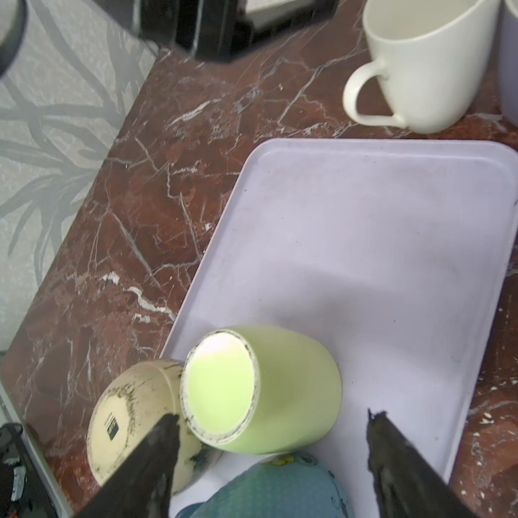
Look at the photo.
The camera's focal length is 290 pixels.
Q: Is the lavender tray at (359, 233) located on the left relative to the gripper in this image? Return JSON.
A: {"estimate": false}
Q: Could you estimate how far the green mug at (270, 390) is from the fingertips of the gripper, in mm? Return JSON.
A: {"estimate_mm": 68}
Q: the move, not forward, that aims the claw at the blue mug at (279, 489), in mm? Return JSON. Use signs: + is right and up.
A: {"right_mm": 7, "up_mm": -101}
Q: Estimate depth: the lavender tray at (359, 233). Give it in mm. Return JSON.
A: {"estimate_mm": 265}
Q: What distance is the blue mug at (279, 489) from the camera at, in mm? Return JSON.
A: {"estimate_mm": 171}
